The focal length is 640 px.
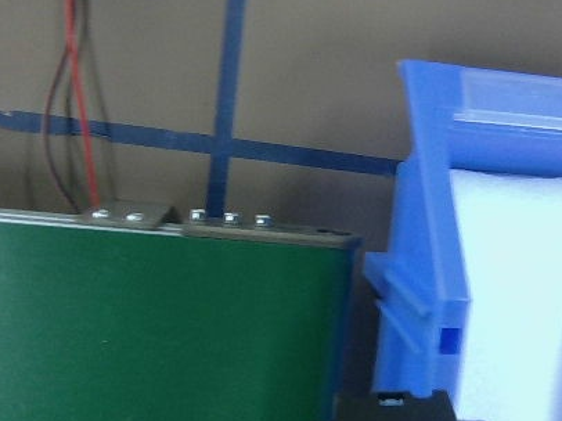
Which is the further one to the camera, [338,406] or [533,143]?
[533,143]

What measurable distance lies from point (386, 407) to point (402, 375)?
0.133 meters

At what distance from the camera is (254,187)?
1.174 ft

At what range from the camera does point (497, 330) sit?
1.102 ft

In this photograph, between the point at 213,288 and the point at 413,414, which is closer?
the point at 413,414

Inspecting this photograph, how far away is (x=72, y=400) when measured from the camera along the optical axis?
29.4 cm

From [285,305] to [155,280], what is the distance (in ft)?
0.191

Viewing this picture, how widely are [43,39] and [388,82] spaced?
0.180 metres

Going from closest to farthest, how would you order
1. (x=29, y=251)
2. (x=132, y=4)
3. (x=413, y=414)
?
1. (x=413, y=414)
2. (x=29, y=251)
3. (x=132, y=4)

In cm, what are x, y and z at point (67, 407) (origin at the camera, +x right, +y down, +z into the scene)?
(-9.5, 8.8, 29.5)

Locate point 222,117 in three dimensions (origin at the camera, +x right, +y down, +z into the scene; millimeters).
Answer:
(-31, -50, 352)

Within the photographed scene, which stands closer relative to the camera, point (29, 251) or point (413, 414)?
point (413, 414)

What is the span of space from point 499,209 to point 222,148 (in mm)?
152

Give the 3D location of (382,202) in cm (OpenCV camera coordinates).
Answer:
(5.8, -0.4, 36.3)

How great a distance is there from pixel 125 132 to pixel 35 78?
51mm

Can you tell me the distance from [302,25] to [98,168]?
13.2cm

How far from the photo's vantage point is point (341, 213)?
363 mm

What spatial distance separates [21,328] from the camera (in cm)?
29.0

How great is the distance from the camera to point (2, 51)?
1.126ft

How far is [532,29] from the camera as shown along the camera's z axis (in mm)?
355

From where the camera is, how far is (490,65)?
35.7cm

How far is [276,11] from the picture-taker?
347mm

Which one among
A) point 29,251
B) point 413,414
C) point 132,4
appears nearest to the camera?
point 413,414
